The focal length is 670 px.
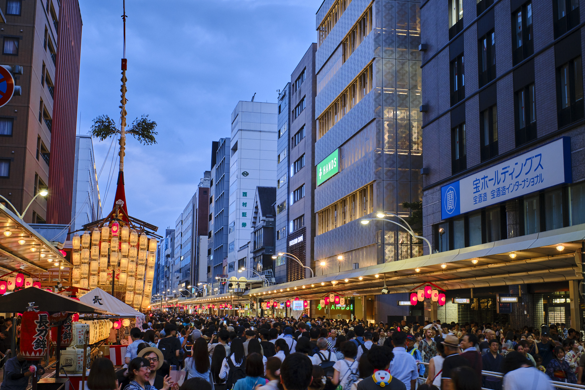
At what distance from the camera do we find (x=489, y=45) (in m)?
33.8

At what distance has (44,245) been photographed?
82.9 ft

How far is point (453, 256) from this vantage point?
24377 mm

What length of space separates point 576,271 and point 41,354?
16.0 meters

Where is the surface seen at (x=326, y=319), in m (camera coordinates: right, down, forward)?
(1.78, 6.63, 35.42)

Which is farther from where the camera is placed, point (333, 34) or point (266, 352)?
point (333, 34)

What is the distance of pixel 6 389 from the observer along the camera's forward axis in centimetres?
959

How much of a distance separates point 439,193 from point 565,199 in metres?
11.7

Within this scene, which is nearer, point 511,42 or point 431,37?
point 511,42

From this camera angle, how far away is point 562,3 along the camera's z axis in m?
27.6

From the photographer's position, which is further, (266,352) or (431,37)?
(431,37)

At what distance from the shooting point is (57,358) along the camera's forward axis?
1312cm

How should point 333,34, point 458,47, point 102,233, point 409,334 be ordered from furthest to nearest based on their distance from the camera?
point 333,34 > point 458,47 > point 102,233 > point 409,334

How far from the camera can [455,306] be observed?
119 feet

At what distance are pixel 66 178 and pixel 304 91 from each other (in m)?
28.5

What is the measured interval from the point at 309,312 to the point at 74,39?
4251 cm

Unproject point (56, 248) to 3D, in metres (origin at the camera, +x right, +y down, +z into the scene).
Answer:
(-11.26, 2.55, 31.59)

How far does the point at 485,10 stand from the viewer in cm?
3402

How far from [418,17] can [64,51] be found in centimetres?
3884

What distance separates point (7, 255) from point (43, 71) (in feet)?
108

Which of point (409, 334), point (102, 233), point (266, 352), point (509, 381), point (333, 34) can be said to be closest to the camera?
point (509, 381)

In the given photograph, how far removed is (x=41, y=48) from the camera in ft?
176

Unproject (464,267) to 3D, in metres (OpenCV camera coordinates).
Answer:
(6.74, 2.83, 26.26)
